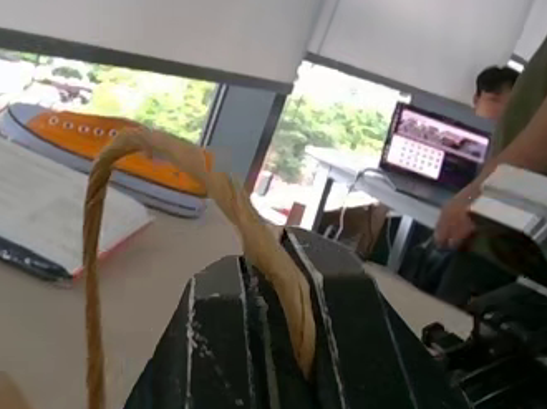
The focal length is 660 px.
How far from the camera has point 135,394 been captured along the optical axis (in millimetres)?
65

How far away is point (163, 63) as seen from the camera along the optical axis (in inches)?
48.24

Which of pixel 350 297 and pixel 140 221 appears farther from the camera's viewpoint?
pixel 140 221

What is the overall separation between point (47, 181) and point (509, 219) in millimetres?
451

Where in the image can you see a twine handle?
(100, 308)

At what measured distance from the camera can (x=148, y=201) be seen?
716 millimetres

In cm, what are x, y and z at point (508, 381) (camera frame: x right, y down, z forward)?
(9.5, 7.3, 27.5)

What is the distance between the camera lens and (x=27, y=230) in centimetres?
50.6

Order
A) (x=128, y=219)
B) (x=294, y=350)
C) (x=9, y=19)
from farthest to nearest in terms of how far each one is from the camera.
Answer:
(x=9, y=19) → (x=128, y=219) → (x=294, y=350)

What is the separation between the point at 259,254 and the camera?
0.253 ft

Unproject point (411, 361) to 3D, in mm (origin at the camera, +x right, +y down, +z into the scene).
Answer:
(13, 16, 66)

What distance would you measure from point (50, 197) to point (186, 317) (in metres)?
0.53

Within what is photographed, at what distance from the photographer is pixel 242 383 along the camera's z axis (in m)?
0.06

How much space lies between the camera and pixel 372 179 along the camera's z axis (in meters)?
1.69

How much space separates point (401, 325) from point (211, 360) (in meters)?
0.02

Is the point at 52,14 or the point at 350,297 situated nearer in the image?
the point at 350,297

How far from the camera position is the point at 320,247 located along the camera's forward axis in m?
0.08
